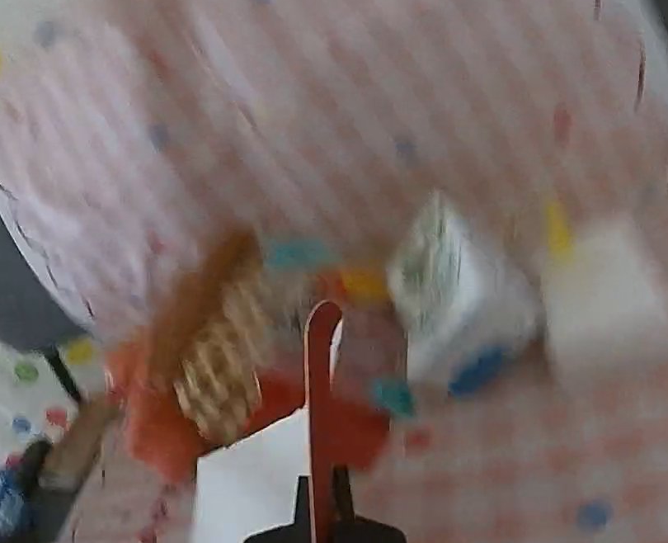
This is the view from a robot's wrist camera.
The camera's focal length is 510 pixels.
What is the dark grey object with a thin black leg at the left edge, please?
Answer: It looks like a chair
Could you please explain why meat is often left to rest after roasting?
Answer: Resting lets the juices settle back through the meat, so it stays moist when it is carved.
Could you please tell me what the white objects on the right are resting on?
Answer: A checked tablecloth
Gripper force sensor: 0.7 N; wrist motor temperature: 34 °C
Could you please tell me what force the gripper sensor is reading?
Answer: 0.7 N
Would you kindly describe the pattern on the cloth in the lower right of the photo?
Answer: It has a pink and white checked pattern with a few scattered coloured spots.
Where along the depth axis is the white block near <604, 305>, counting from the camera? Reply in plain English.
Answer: It's about 232 millimeters away.
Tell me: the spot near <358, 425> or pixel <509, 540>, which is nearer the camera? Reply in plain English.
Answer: Pixel <509, 540> is in front.
